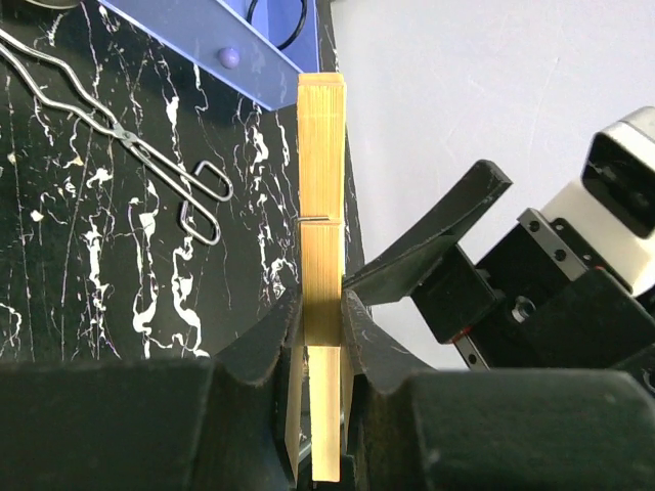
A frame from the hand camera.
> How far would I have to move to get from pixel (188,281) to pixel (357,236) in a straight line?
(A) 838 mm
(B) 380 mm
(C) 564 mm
B
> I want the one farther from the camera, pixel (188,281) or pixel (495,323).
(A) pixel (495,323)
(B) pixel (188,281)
B
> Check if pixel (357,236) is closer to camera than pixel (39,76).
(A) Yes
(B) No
B
